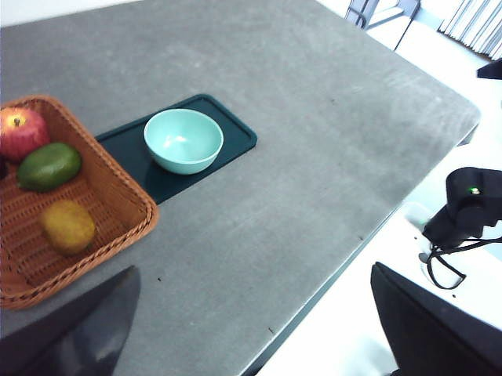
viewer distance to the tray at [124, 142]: 23.6 inches
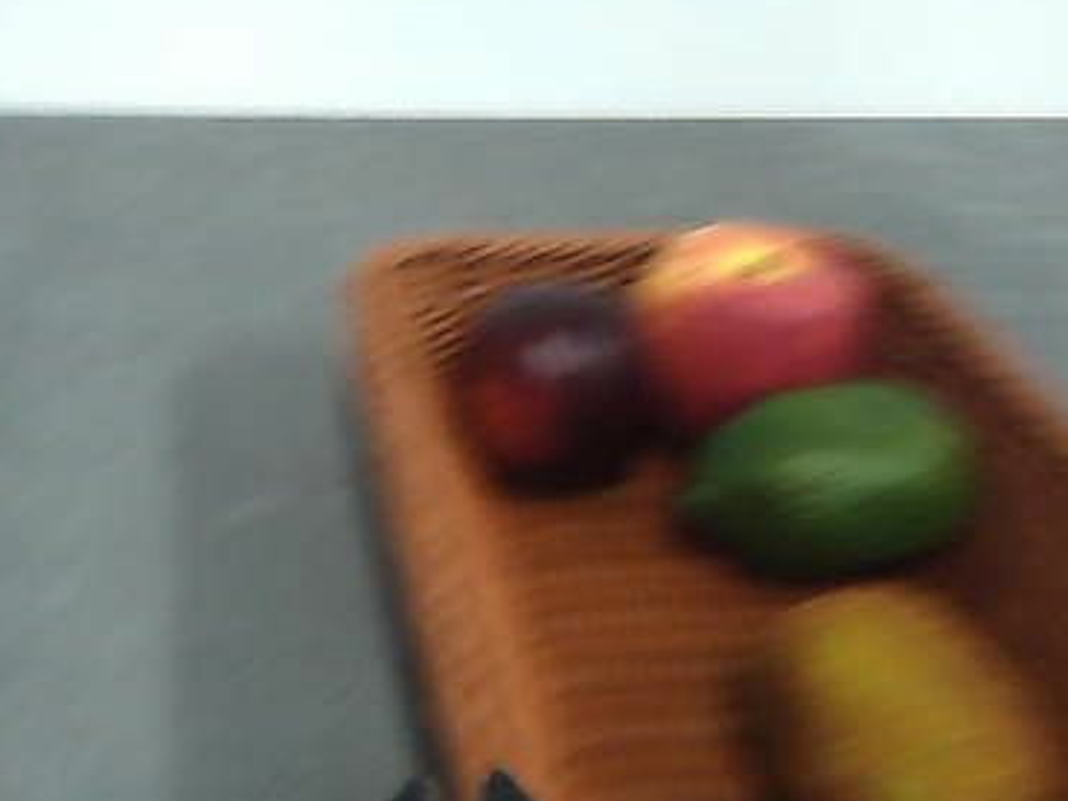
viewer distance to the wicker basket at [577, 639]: 14.3 inches
